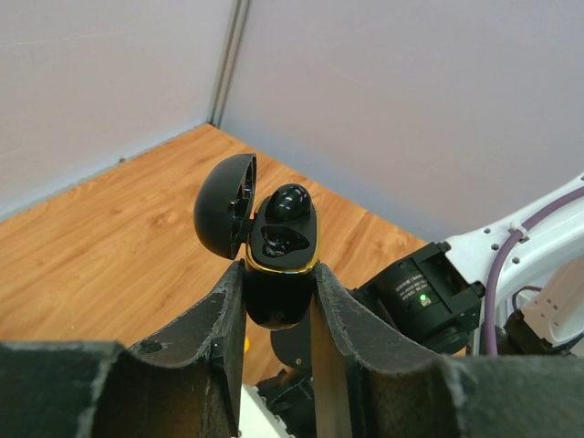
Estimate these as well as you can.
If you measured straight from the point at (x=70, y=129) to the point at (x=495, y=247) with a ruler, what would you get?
62.0 centimeters

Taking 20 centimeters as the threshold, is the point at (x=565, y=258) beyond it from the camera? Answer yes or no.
Yes

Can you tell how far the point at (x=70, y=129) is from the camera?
61.8 centimeters

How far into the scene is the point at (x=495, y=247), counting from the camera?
34.1 centimeters

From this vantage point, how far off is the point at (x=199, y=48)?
82.2 centimeters

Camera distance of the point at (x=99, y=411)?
3.2 centimeters

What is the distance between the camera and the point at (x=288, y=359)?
29.6 centimeters

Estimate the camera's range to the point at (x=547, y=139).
74.7 centimeters

